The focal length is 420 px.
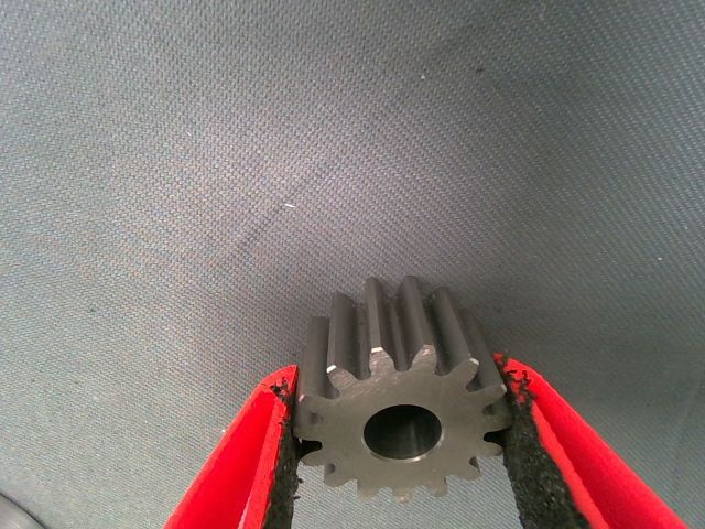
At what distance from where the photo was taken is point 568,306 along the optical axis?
101 mm

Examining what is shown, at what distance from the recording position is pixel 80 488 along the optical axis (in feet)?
0.40

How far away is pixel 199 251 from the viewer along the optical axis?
0.09m

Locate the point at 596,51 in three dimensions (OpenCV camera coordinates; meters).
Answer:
(0.043, -0.038, 0.077)

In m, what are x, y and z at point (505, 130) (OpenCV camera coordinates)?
(0.029, -0.025, 0.083)

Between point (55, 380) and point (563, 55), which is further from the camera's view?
point (55, 380)

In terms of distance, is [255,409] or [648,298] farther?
[648,298]

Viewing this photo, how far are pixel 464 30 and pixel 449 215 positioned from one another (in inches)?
1.38

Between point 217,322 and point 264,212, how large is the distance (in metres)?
0.03

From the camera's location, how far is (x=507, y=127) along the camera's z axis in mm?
82

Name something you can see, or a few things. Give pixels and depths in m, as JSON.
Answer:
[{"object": "smaller gear", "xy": [402, 424], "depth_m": 0.086}]

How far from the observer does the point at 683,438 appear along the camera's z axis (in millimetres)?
120

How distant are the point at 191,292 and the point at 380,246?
0.04 meters

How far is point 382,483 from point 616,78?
3.54 inches

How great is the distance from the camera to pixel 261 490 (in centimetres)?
6.1

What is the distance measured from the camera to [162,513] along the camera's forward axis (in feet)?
0.41

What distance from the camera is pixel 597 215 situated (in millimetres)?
91
